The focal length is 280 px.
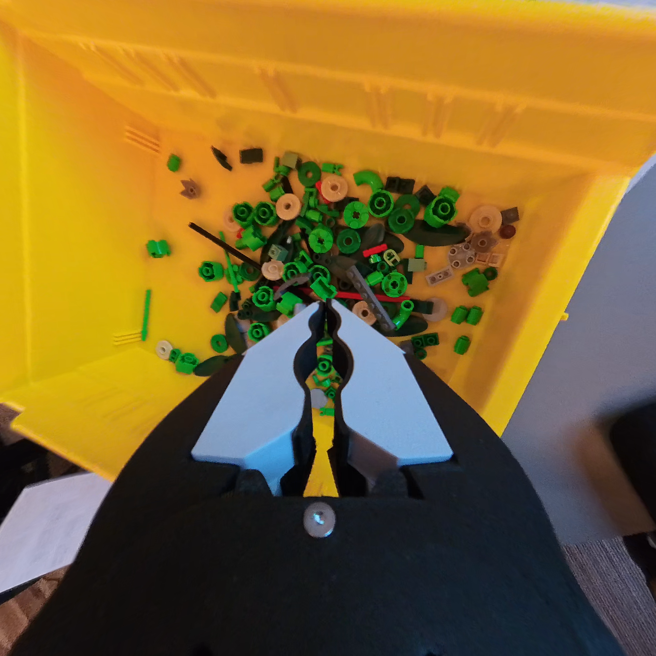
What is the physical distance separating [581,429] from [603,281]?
0.302 ft

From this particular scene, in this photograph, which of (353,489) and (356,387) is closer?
(356,387)

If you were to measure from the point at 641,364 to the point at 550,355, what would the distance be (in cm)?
4.5

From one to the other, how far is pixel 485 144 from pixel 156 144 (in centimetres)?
22.6

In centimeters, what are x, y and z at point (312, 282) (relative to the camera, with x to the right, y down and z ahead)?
(-1.1, -3.1, 19.1)

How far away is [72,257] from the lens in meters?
0.185

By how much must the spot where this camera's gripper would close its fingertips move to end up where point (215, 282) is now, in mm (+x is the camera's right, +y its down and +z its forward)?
(-90, -23, 68)

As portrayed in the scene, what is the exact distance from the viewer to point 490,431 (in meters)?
0.069

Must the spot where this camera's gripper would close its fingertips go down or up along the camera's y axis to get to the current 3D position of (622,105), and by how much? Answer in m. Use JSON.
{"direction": "up", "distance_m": 0.053}

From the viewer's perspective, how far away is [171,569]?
0.146ft

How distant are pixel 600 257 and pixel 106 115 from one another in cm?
31.2

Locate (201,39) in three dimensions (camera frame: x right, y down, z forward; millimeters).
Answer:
(-49, -112, 107)

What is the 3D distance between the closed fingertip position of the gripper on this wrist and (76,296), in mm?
182

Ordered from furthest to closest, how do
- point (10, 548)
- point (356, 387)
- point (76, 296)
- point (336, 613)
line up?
point (10, 548), point (76, 296), point (356, 387), point (336, 613)

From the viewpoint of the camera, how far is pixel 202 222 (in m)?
0.214

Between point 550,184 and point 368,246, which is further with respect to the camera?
point 368,246

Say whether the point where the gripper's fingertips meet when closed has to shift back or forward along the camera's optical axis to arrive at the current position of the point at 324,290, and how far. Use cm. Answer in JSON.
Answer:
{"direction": "forward", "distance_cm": 3.3}

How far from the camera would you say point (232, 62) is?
0.115 m

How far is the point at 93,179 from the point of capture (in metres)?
0.182

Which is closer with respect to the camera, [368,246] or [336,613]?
[336,613]

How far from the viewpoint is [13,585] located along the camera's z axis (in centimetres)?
74.5

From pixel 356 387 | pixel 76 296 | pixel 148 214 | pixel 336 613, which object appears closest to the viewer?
pixel 336 613

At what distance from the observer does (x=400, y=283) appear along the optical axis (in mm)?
176

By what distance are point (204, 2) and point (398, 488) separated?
0.155 m

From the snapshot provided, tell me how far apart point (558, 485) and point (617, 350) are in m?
0.096

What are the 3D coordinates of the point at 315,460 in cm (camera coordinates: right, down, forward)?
(-0.8, 8.7, 18.0)

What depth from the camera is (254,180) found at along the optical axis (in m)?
0.197
